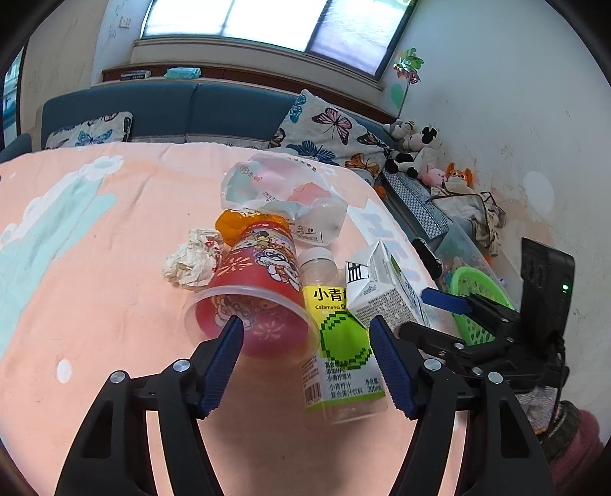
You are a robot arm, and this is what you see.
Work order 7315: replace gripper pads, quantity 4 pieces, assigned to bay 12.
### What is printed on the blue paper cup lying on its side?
The cup lying on its side is red, not blue, and it has cartoon characters and flower shapes printed on it.

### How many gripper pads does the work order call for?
4 pieces

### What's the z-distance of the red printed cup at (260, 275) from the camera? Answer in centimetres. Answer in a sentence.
The depth is 13.6 cm.

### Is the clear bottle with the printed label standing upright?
No, the bottle is lying down.

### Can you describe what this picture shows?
A black two-fingered gripper faces a pink-covered surface holding a red cup, a labelled bottle, a white carton, a crumpled tissue and a plastic bag, with a blue sofa, cushions and stuffed toys behind.

